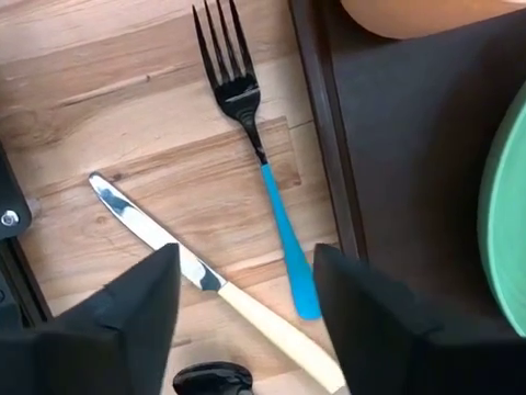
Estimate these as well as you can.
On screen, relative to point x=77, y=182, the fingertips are lower.
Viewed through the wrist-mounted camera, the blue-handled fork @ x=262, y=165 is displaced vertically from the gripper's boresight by 0.4 centimeters up.
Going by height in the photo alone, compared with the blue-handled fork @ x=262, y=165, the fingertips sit lower.
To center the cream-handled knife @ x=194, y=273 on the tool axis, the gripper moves 2.7 centimeters left and 6.7 centimeters down.
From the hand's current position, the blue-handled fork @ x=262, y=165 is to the right.
